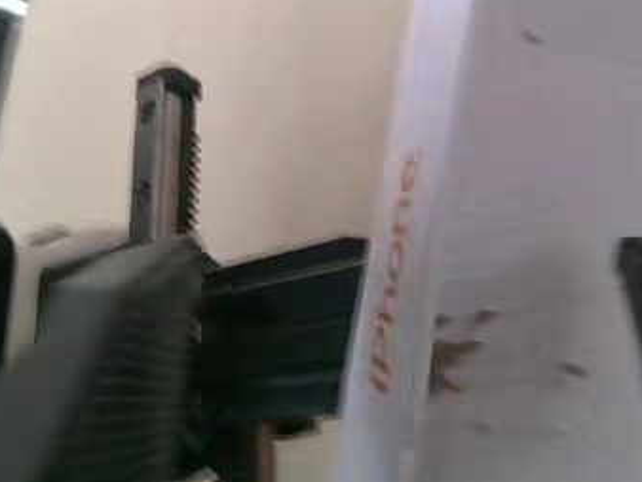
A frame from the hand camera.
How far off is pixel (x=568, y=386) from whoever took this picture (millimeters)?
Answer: 112
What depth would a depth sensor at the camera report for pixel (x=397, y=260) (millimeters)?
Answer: 95
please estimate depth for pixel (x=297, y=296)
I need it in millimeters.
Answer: 122
